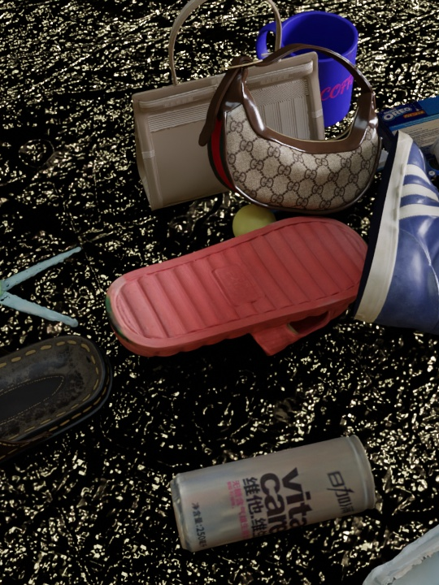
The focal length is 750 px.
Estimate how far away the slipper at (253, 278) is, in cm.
61.2
